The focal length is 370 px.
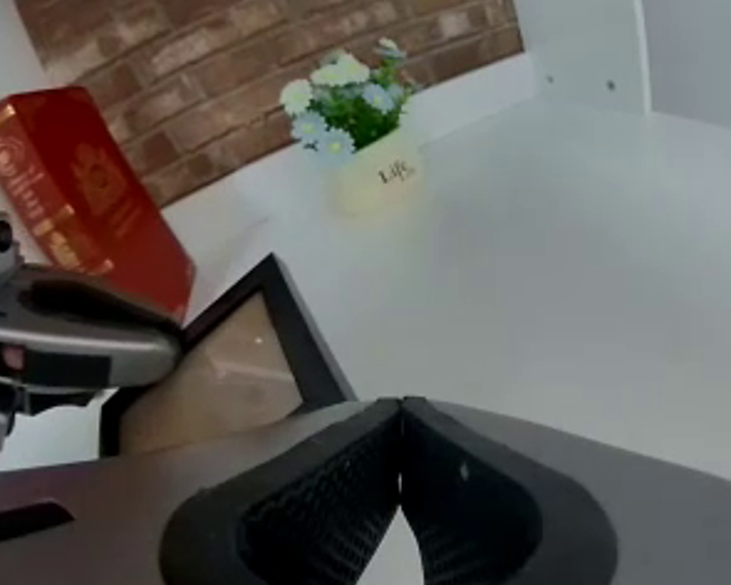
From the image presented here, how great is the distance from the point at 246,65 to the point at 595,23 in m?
0.509

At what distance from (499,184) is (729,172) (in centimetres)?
23.3

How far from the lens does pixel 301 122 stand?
1.129 ft

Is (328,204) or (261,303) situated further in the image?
(328,204)

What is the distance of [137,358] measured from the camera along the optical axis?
0.178 metres

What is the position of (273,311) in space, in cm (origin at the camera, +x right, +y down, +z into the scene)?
(-4.5, 1.0, 18.4)

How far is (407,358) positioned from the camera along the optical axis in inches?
9.97

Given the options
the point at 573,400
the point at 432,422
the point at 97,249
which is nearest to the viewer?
the point at 432,422

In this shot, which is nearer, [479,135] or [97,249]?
[97,249]

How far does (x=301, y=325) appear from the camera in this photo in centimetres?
16.8

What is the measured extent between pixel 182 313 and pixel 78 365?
25.5 centimetres

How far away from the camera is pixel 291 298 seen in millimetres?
181

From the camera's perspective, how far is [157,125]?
502 mm

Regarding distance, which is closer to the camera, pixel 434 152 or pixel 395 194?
pixel 395 194

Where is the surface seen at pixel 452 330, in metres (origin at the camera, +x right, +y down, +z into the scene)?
(0.059, 0.027, 0.255)

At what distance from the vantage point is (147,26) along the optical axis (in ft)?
1.379

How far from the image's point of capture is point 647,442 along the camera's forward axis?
15.1 cm

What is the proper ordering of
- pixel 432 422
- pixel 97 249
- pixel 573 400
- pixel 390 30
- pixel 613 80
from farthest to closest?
pixel 390 30 > pixel 613 80 > pixel 97 249 > pixel 573 400 > pixel 432 422

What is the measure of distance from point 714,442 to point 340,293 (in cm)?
28.3

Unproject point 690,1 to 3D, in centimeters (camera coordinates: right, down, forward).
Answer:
(34.2, -29.5, 23.1)

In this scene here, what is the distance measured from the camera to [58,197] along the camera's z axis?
0.266 meters

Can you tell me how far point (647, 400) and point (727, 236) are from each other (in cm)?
15.5

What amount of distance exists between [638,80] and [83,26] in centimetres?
78.0
